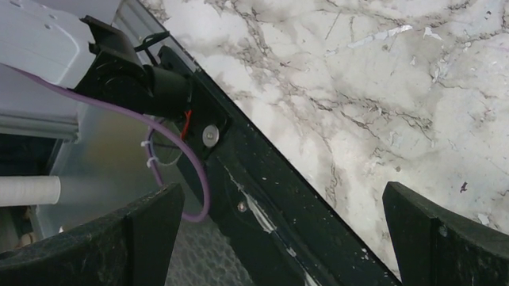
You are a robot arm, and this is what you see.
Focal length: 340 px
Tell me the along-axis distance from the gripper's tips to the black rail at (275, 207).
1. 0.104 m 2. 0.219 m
1
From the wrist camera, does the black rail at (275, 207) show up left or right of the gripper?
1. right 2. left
2
